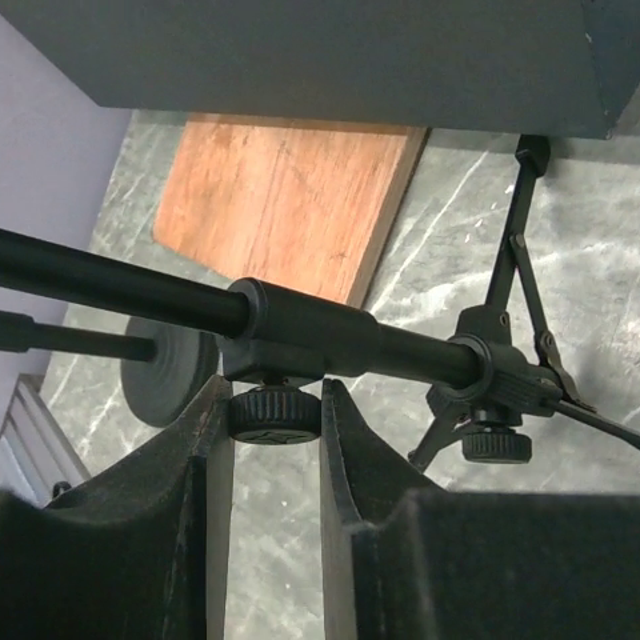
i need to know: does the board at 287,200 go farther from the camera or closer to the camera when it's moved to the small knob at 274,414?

Closer.

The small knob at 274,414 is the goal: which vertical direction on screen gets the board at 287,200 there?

Down.

